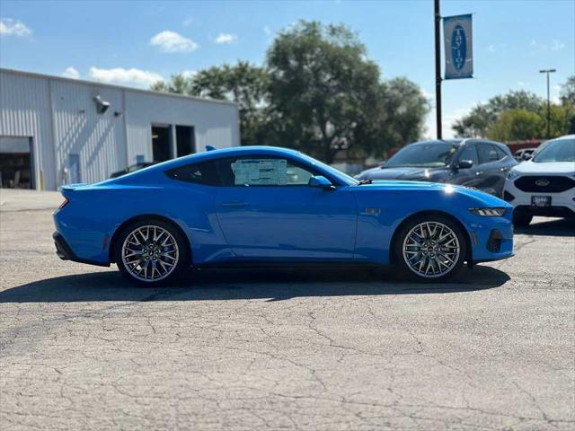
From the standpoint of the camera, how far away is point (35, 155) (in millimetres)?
30781

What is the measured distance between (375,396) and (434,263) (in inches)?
132

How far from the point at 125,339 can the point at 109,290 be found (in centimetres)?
199

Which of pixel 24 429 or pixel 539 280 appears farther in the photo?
pixel 539 280

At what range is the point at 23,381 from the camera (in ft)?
13.6

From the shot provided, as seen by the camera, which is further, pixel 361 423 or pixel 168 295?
pixel 168 295

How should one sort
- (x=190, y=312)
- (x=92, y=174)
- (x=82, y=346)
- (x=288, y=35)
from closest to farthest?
(x=82, y=346), (x=190, y=312), (x=92, y=174), (x=288, y=35)

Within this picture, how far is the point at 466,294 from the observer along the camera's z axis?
6.45m

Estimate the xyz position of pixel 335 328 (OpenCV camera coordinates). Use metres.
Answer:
(0.36, 0.86, 5.21)

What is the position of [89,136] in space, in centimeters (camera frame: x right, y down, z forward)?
(-983, -390, 3412)

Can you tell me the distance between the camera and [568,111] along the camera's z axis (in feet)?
244

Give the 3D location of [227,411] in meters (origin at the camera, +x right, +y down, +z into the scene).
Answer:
(-0.32, 1.04, 3.63)

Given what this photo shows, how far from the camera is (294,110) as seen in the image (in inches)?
2275

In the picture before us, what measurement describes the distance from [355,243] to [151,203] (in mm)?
2075

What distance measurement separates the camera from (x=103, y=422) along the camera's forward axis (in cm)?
352

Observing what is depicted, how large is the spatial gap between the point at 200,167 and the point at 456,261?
9.12ft

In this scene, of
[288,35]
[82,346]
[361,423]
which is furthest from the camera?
[288,35]

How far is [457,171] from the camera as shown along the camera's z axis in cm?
1265

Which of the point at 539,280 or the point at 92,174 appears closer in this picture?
the point at 539,280

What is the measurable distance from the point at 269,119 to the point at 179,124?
22377 millimetres

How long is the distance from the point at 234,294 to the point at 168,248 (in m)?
0.90

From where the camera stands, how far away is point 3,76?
28797 mm

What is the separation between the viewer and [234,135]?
46438 mm
